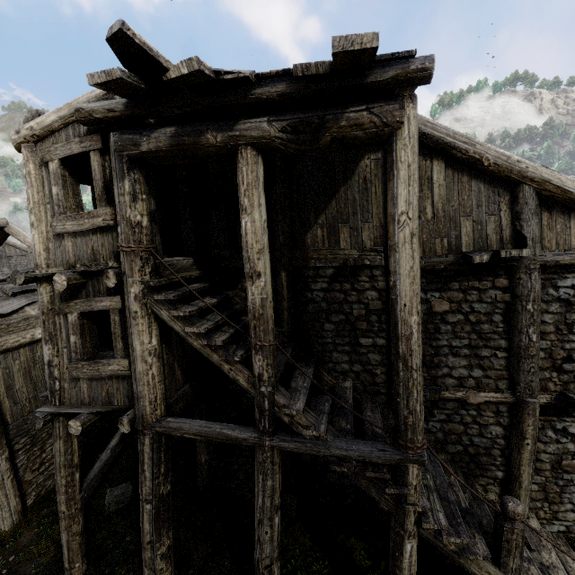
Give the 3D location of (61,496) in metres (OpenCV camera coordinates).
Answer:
(-4.89, 4.52, 6.22)

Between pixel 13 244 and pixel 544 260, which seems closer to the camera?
pixel 544 260

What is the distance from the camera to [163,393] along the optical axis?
17.9ft

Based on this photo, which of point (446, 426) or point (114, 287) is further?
point (446, 426)

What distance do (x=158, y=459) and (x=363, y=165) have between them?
7.14 metres

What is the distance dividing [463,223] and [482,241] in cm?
52

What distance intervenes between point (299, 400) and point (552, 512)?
21.1ft

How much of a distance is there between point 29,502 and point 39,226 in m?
8.65

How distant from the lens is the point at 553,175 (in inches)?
210

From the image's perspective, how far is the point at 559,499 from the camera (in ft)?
20.2

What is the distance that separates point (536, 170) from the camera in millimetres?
5371

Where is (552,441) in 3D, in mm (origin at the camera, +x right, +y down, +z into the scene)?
(5511, 3209, 5988)

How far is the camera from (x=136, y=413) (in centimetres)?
539

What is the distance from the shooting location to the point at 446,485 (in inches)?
209

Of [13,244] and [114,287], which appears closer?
[114,287]

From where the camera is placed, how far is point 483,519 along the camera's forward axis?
211 inches

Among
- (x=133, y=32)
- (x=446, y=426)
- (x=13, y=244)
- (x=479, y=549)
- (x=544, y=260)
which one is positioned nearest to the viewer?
(x=133, y=32)

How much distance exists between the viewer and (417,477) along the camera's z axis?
4.45 meters

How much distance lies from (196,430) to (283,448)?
5.27 ft

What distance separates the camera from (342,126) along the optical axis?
3.96 metres

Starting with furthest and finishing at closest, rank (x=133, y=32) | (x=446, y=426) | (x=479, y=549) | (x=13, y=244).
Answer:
(x=13, y=244) → (x=446, y=426) → (x=479, y=549) → (x=133, y=32)

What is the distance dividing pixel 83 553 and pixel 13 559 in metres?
2.34

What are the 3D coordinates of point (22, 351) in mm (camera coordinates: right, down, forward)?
(-7972, 1929, 8633)
